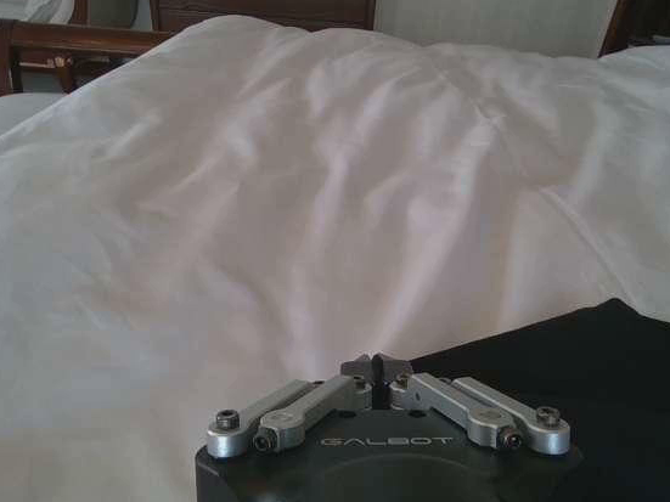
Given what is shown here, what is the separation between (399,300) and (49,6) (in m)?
2.72

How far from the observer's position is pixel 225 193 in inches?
14.17

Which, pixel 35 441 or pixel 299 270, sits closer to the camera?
pixel 35 441

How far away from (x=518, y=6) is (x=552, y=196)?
3.13 m

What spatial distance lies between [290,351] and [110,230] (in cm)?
13.8

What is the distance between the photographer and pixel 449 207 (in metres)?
0.37

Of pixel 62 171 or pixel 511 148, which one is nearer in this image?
pixel 62 171

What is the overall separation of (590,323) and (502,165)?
0.23 meters

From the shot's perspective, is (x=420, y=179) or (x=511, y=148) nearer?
(x=420, y=179)

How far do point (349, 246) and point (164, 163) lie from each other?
173mm

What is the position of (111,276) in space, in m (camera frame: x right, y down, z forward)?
(-0.122, 0.014, 0.264)

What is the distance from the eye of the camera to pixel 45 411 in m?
0.19

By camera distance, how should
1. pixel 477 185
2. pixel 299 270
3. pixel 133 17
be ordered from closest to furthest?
pixel 299 270 → pixel 477 185 → pixel 133 17

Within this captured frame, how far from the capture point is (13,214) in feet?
0.93

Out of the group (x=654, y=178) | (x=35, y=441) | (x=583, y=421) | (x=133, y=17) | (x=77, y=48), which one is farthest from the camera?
(x=133, y=17)

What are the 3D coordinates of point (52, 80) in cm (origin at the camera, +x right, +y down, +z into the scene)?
(-145.4, -87.8, 250.3)

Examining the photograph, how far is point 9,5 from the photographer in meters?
2.61

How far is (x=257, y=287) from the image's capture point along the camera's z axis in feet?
0.93

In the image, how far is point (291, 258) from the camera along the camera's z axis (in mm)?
311

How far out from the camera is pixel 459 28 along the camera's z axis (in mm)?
3037

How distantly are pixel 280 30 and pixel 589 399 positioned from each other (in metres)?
1.02

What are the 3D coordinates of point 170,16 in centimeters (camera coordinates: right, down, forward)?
(-84.5, -120.9, 249.5)

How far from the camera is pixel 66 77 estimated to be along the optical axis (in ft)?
7.78
